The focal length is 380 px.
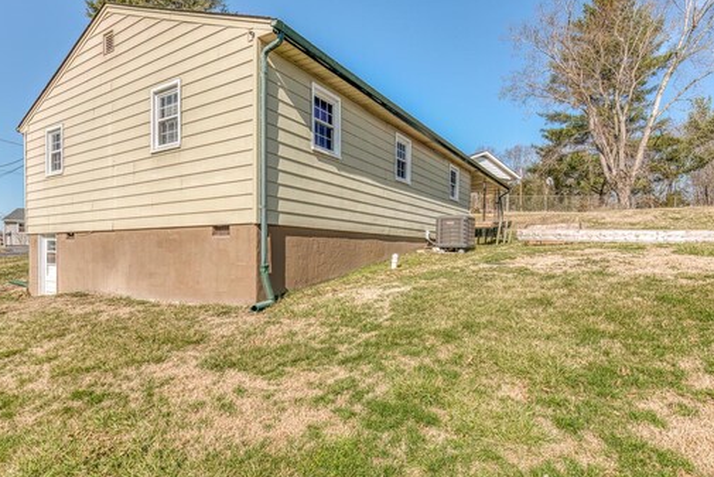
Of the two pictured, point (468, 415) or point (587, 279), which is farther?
point (587, 279)

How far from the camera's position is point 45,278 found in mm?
10103

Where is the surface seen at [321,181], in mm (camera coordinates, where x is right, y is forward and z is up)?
(-711, 7408, 1103)

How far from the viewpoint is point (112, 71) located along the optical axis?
8286 millimetres

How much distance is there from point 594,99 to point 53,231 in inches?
1065

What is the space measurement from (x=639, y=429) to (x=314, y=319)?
141 inches

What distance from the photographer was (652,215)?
51.7ft

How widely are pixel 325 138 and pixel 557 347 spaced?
5622 millimetres

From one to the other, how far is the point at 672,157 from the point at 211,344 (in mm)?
31297

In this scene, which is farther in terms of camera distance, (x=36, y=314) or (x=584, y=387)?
(x=36, y=314)

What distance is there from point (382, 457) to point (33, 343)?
5.12 meters

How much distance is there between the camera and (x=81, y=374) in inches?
152

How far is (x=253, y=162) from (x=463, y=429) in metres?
4.84

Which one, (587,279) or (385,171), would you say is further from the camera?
(385,171)

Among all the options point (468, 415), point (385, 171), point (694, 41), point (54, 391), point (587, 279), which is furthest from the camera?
point (694, 41)

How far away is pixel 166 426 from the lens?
2879 millimetres

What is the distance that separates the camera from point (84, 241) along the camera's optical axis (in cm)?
891

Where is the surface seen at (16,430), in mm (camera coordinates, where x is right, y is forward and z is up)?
(-2691, 2871, -1516)

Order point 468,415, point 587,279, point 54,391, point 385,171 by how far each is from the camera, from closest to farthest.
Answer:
point 468,415 < point 54,391 < point 587,279 < point 385,171

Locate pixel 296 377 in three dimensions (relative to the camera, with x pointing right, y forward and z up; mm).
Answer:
(-594, 3631, -1332)

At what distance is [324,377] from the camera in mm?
3586

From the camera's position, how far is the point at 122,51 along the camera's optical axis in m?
8.10

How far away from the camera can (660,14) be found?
64.4ft
